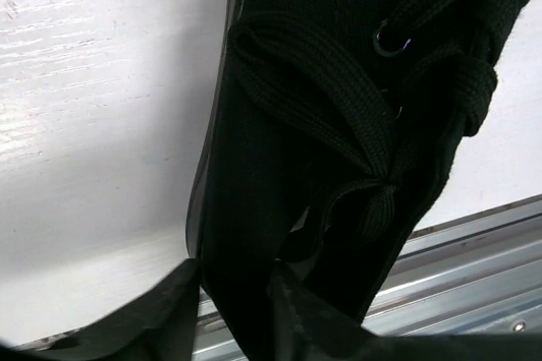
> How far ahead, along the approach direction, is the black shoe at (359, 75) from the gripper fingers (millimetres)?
The black shoe at (359, 75) is 17 mm ahead.
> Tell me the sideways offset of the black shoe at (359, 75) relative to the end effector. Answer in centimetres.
It comes to 3.6 cm right.
